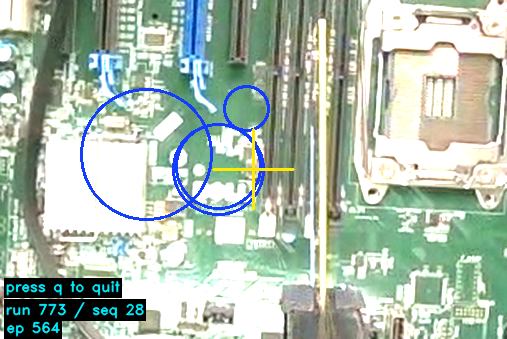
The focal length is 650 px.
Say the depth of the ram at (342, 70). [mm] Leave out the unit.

306

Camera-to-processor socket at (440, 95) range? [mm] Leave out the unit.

306

